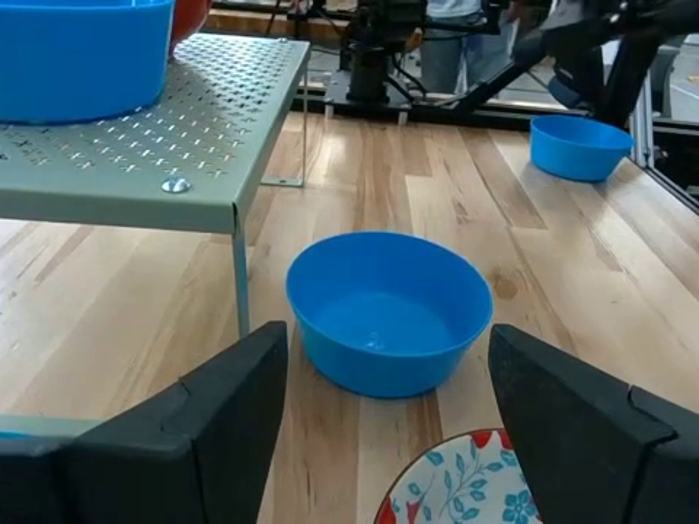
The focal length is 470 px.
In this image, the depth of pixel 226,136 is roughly 22.1 centimeters.
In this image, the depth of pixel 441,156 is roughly 62.4 centimeters.
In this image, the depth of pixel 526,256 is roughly 42.6 centimeters.
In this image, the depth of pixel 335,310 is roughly 32.2 centimeters.
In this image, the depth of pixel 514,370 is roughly 9.3 centimeters.
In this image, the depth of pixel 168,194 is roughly 16.5 centimeters.
